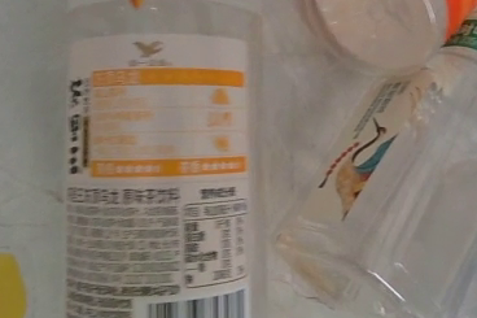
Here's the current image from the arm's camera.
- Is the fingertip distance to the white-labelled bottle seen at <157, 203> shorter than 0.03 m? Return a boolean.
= false
